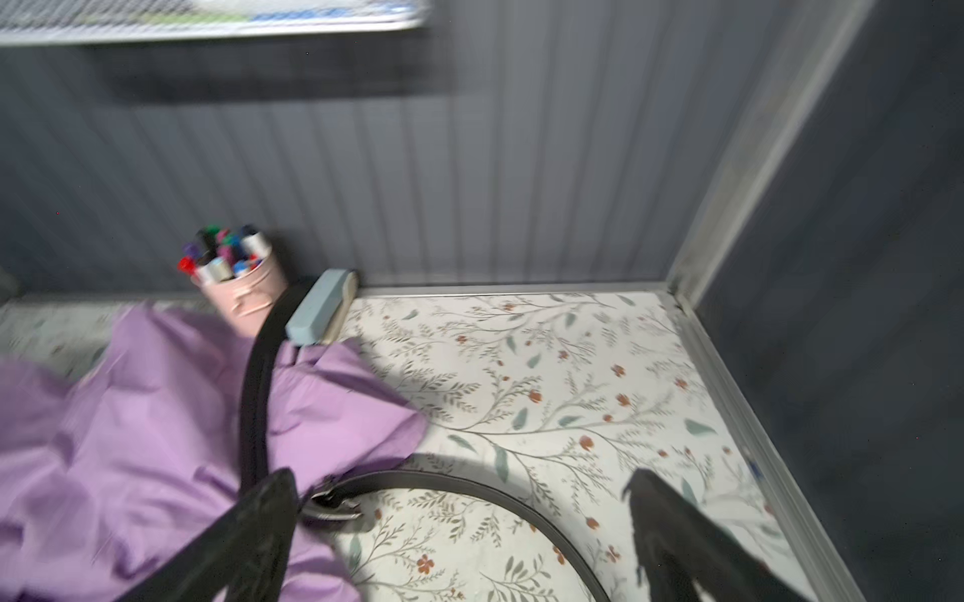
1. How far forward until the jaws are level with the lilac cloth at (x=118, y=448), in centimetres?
16
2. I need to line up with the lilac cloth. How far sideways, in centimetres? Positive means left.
33
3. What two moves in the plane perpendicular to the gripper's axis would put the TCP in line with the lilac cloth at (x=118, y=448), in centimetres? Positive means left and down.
(33, 17)
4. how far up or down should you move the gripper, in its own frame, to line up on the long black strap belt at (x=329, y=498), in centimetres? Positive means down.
23
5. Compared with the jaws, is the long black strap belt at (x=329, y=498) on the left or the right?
left
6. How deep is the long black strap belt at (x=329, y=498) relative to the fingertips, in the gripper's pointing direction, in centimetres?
15
